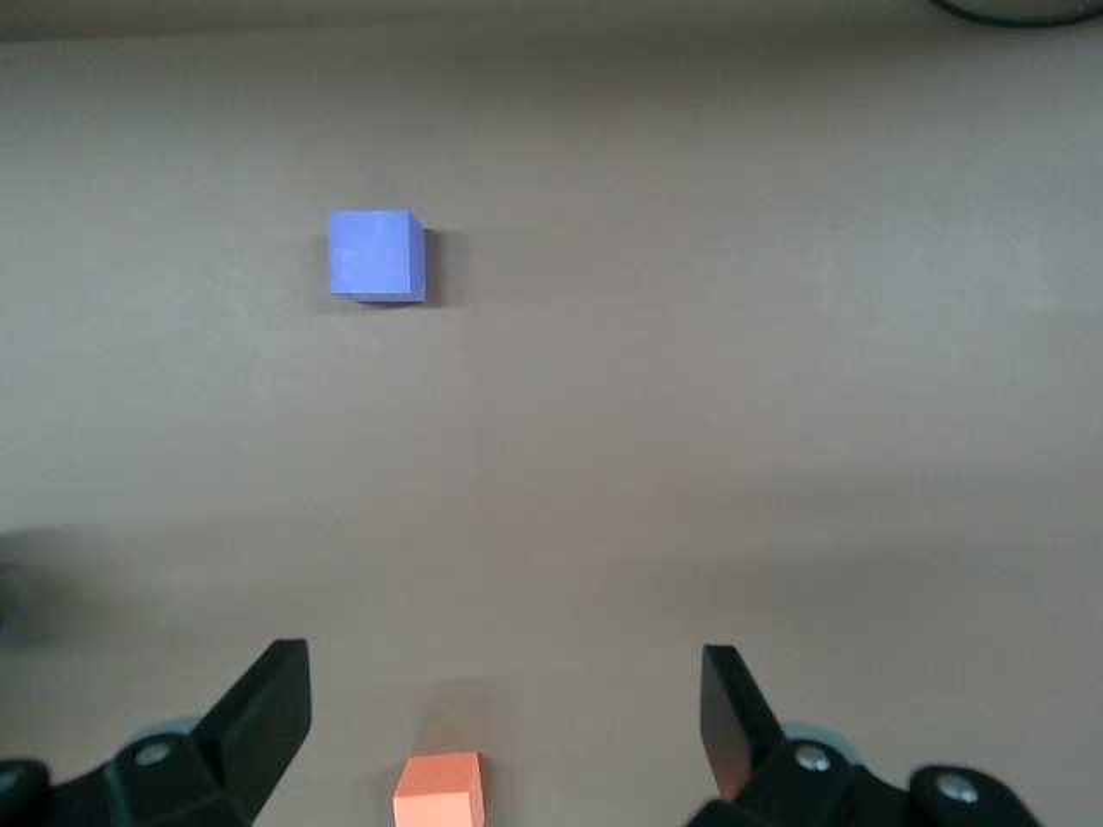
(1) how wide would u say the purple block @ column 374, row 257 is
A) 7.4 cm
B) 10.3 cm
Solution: A
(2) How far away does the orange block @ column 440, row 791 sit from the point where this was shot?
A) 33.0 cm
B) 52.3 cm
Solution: B
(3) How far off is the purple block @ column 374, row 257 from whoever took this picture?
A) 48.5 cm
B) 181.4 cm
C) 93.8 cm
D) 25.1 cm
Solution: A
